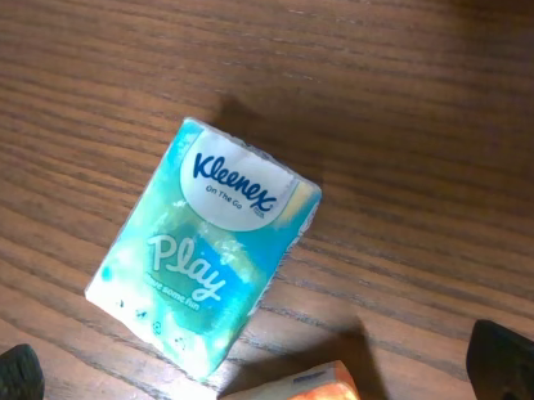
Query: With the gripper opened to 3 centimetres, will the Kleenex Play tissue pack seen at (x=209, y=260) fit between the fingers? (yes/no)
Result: No.
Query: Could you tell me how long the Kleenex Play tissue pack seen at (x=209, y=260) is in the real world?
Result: 7.3 centimetres.
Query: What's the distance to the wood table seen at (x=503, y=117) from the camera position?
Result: 14.5 centimetres.
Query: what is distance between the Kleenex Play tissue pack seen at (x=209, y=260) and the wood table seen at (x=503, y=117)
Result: 11.3 centimetres.
